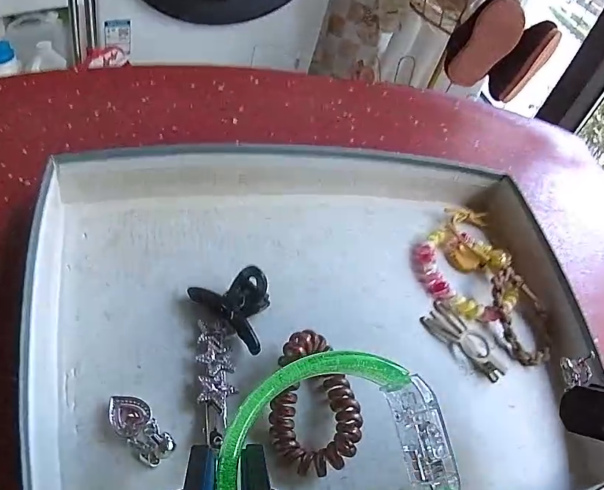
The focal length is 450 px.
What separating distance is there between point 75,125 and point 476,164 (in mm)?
303

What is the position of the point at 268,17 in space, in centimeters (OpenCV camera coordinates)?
(-6.4, -61.6, 110.7)

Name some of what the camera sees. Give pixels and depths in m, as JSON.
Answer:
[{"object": "grey tray", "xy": [38, 310], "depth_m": 0.161}]

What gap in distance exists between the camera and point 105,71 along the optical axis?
1.028ft

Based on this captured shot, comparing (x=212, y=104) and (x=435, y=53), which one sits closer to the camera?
(x=212, y=104)

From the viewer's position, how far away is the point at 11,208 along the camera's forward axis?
0.216 metres

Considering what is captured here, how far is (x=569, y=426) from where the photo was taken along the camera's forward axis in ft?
0.496

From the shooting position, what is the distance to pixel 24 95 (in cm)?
28.0

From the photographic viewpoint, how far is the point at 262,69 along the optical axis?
35.7cm

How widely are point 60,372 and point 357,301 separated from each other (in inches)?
5.76

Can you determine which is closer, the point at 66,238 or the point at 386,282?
the point at 66,238

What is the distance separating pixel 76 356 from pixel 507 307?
232 mm

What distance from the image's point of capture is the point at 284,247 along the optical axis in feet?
0.779

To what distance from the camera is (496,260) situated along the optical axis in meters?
0.262

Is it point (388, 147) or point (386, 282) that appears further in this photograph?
point (388, 147)

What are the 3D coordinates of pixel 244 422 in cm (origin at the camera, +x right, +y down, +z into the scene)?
(-1.6, 5.1, 12.2)

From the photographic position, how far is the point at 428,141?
0.351 meters

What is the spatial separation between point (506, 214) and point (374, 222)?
10.3cm
